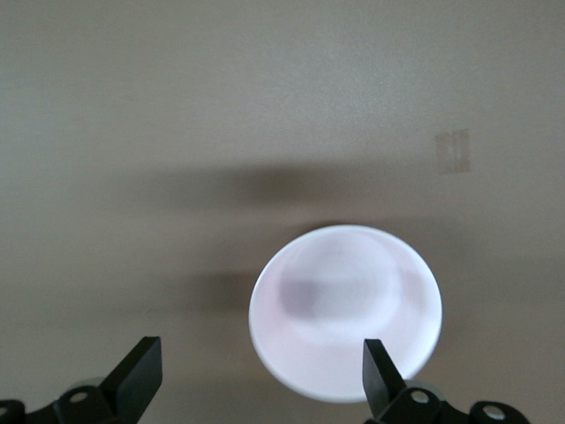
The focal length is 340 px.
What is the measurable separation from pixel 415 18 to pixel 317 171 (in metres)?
0.112

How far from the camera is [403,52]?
0.708ft

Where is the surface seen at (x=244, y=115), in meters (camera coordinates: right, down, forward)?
(-0.027, -0.067, 0.227)

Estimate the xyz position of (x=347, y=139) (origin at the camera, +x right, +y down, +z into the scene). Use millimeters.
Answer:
(42, -51, 229)

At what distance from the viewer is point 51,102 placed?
0.229 meters

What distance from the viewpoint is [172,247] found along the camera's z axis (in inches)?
9.83

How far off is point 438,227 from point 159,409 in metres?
0.265

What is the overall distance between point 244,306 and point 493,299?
0.609 ft

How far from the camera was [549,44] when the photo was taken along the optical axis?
0.212 meters

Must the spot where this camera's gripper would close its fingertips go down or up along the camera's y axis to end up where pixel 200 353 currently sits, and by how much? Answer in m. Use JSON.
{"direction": "down", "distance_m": 0.046}

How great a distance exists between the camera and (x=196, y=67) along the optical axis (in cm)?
22.1

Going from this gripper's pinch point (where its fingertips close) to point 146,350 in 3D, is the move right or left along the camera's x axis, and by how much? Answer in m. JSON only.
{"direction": "left", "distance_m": 0.045}

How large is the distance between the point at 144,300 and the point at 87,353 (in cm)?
6.9

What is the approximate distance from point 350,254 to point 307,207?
1.81 inches

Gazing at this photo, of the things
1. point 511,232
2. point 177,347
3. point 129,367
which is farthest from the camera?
point 177,347

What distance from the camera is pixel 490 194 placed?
0.235 metres

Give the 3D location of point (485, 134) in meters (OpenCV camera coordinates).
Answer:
(0.133, -0.054, 0.226)

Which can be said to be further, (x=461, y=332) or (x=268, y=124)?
(x=461, y=332)

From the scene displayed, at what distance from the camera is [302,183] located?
0.237 metres

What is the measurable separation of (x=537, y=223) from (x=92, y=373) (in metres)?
0.358

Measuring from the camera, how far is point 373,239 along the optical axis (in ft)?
0.770

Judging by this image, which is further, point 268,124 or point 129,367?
point 268,124

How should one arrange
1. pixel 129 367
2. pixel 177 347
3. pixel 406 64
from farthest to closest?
pixel 177 347 → pixel 406 64 → pixel 129 367

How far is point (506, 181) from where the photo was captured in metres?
0.232

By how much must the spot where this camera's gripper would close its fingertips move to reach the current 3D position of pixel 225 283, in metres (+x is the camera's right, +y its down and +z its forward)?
(-0.034, -0.012, 0.091)

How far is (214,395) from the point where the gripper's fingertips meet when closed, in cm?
14.8

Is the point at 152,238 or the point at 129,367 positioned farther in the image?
the point at 152,238
